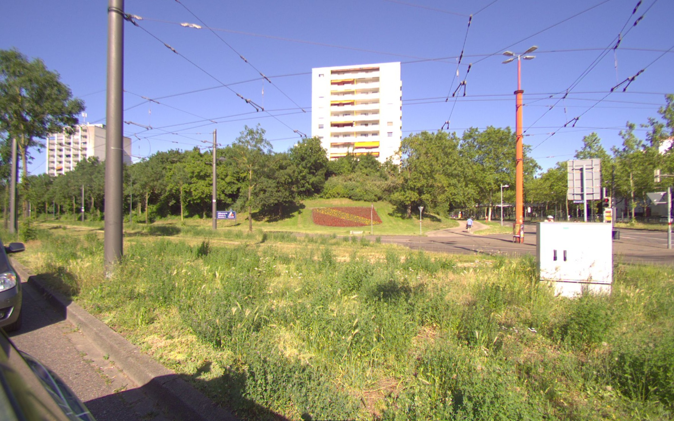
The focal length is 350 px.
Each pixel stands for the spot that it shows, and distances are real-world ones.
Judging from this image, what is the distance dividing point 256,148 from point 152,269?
18.7 metres

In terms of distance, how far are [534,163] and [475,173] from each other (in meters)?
11.8

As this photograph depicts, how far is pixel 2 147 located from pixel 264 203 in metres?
24.1

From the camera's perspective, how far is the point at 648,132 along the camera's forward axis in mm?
36563

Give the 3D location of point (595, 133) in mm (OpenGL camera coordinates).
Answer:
(40534, 11385, -53726)

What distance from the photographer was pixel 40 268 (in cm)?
789

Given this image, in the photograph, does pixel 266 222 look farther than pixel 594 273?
Yes

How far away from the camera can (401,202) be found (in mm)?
52216

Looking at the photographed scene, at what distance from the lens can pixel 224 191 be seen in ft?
177

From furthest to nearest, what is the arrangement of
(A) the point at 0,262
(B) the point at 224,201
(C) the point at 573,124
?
(B) the point at 224,201 > (C) the point at 573,124 > (A) the point at 0,262

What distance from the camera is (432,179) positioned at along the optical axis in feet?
150

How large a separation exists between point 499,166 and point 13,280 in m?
77.8

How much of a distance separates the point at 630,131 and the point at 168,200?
226 feet

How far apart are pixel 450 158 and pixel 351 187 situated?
30.6 m

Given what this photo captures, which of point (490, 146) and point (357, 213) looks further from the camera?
point (490, 146)

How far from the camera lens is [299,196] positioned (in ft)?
180

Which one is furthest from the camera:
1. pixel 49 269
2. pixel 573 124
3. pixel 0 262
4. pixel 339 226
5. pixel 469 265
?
pixel 339 226

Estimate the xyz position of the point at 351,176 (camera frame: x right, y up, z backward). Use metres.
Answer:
(3.24, 5.19, -56.88)

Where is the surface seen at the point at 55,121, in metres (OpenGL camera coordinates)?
(-11.73, 3.61, -14.90)

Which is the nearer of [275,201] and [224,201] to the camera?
[275,201]

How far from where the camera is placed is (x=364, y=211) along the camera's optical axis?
4949cm

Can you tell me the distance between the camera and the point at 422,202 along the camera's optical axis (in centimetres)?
5326

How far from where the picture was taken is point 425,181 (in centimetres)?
4437
